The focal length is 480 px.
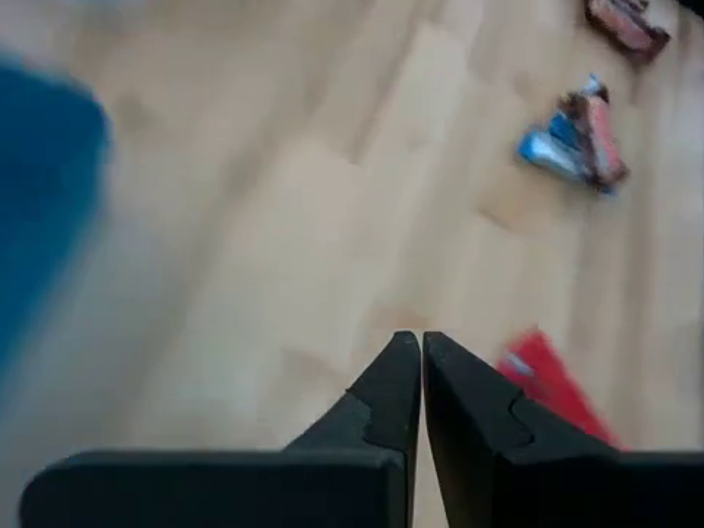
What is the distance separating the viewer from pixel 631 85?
17.62 inches

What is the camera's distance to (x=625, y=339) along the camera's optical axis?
33.6cm

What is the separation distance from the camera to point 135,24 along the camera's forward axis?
0.294 metres

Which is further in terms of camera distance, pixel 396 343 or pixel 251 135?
pixel 251 135

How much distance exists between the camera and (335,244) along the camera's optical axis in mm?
288

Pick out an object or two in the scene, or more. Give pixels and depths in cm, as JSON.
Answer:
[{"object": "red packet", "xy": [561, 395], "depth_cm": 29.3}]

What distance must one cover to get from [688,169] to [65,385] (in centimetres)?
52.0

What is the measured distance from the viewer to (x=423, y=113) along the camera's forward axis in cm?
34.6

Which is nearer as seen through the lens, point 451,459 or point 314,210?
point 451,459

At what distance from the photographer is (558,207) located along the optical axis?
0.359m

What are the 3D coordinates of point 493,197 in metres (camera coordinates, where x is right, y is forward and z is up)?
(0.103, 0.341, 0.049)

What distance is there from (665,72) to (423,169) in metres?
0.344

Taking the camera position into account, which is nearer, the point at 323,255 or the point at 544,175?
the point at 323,255

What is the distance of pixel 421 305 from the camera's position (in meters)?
0.293

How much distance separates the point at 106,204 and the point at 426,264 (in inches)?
7.28

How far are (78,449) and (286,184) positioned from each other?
17.2 centimetres

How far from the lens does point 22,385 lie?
216 millimetres

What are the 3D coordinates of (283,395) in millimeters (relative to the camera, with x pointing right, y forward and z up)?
(-35, 249, -68)
